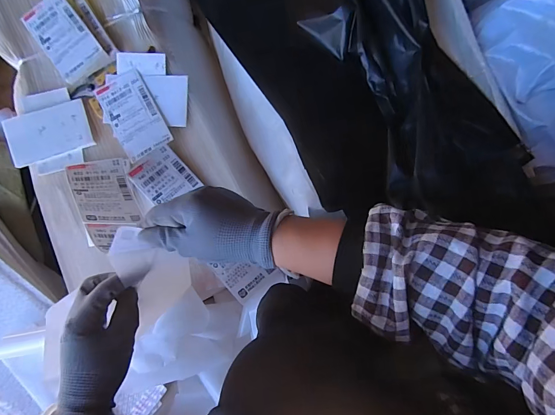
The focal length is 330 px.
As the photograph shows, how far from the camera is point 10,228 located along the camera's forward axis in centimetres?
56.9

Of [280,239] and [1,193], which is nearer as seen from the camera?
[280,239]

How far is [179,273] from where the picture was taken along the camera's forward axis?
1.538ft

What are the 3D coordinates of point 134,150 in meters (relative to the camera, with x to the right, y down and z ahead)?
(-0.220, -0.086, 0.504)

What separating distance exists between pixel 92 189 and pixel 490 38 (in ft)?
1.889

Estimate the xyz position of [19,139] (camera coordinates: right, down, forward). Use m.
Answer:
(-0.408, -0.106, 0.516)

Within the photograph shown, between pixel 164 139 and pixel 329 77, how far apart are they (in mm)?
261

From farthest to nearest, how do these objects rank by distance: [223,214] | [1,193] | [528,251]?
[1,193], [223,214], [528,251]

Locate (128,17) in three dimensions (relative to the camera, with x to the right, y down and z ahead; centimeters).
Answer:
(-24.1, -30.6, 54.4)

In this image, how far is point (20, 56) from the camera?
537mm

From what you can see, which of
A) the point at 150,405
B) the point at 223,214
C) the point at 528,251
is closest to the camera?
the point at 528,251

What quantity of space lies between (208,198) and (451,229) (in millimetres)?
196

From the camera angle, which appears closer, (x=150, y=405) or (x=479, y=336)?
(x=479, y=336)

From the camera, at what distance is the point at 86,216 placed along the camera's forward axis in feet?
1.268

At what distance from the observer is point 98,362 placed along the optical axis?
292 mm

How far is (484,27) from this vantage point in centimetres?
47.1

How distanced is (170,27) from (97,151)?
24.7cm

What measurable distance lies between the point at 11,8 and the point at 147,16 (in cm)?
23.2

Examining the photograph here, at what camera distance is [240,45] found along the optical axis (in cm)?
51.4

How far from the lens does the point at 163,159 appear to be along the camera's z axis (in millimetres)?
502

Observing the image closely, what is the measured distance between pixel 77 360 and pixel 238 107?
0.432m

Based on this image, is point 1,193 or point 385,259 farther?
point 1,193

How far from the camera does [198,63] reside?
568 millimetres
